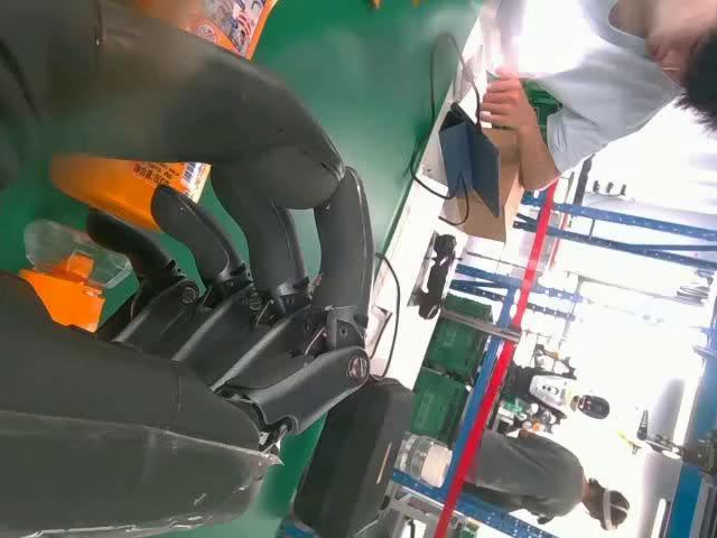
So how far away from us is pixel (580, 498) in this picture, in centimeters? 252.4cm
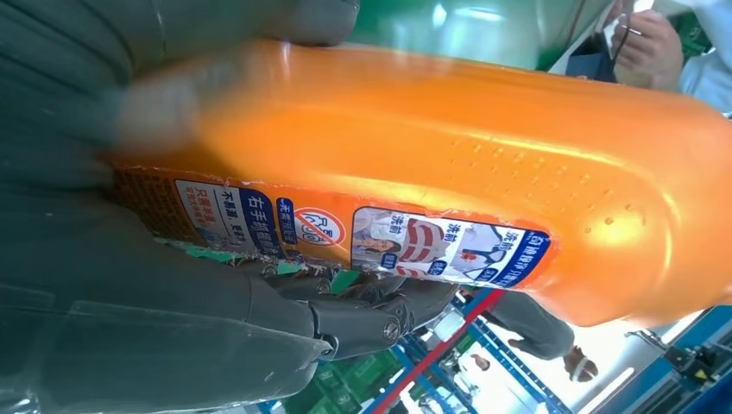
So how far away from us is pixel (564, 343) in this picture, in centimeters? 244.7cm
